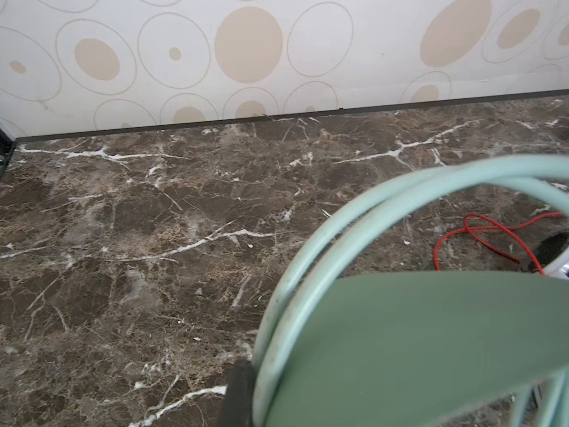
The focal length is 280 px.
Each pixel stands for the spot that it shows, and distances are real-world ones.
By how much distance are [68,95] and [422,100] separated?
62.9cm

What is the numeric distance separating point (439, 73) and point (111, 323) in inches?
25.12

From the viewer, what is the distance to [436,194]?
0.259 ft

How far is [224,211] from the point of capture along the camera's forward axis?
1.274 feet

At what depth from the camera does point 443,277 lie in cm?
9.0

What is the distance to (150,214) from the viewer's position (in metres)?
0.375

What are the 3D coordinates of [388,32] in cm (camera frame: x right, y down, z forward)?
(16.0, -26.5, 45.9)

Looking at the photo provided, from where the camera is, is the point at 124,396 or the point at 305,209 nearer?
the point at 124,396

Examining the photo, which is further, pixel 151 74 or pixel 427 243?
pixel 151 74

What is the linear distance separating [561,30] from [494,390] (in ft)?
2.295

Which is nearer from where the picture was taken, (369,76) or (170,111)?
(170,111)

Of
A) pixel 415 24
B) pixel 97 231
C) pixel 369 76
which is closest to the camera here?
pixel 97 231

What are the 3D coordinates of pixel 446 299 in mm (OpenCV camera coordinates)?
(44, 22, 81)

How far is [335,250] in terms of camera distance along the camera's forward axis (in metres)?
0.076

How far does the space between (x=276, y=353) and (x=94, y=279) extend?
1.132 ft

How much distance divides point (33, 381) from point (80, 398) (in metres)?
0.056

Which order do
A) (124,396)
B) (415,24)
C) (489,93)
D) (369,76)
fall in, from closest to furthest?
(124,396)
(415,24)
(369,76)
(489,93)

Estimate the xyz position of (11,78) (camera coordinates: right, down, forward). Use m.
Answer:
(-0.403, -0.186, 0.379)

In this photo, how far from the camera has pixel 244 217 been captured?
1.266ft

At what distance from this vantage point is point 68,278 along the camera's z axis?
322 mm

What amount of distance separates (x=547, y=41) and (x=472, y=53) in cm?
13.0

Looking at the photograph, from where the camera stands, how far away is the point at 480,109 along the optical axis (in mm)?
541

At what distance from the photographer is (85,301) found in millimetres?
310
